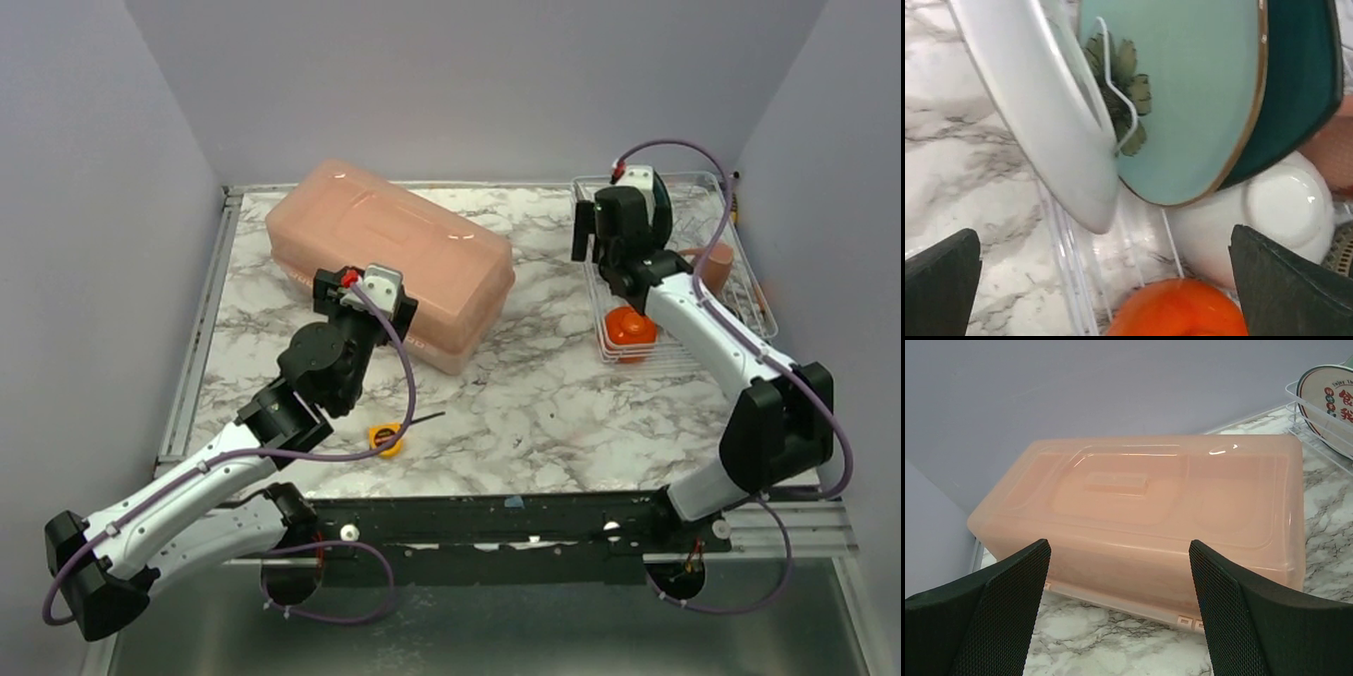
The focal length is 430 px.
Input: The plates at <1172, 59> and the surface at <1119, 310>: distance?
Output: 17.6 cm
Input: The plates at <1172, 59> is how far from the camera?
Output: 26.5 cm
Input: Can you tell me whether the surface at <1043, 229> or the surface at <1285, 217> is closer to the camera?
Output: The surface at <1285, 217>
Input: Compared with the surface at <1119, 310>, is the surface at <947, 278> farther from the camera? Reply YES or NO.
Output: NO
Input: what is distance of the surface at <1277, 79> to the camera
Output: 20.2 cm
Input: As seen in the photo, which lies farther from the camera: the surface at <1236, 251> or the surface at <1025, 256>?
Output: The surface at <1025, 256>
